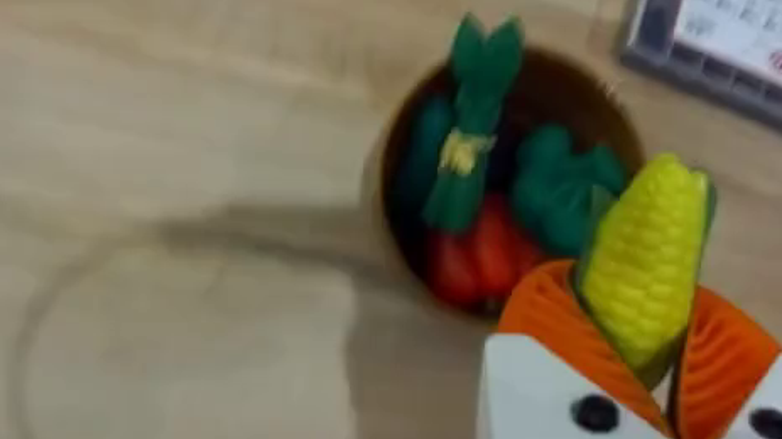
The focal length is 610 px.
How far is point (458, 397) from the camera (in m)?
0.38
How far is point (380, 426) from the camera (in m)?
0.37
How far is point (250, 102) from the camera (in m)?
0.37
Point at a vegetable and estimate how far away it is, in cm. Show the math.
Position in the image: (480, 260)
Endpoints: (433, 291), (519, 231)
Span in pixels = √((519 - 433)² + (291 - 231)²) = 105 px
Actual span ≈ 5.5 cm
Distance from the camera = focal length × actual span / span in pixels = 610 × 5.5 / 105 = 32.0 cm
